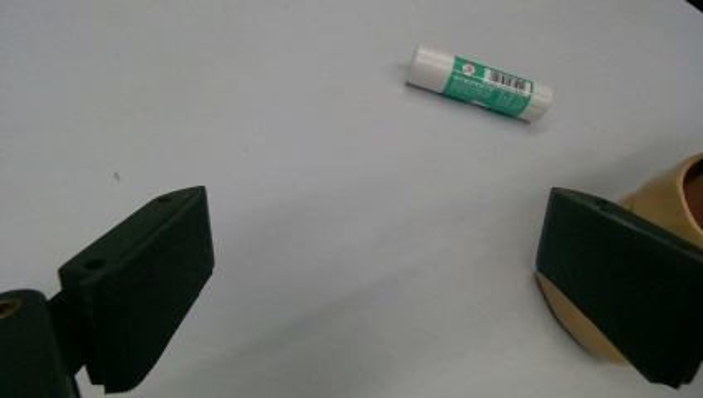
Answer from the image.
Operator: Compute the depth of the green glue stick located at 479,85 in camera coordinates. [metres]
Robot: 0.237 m.
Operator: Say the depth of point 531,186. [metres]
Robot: 0.227 m.
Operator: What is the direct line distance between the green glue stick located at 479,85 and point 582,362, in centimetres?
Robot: 17.0 cm.
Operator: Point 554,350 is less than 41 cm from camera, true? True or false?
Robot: True.
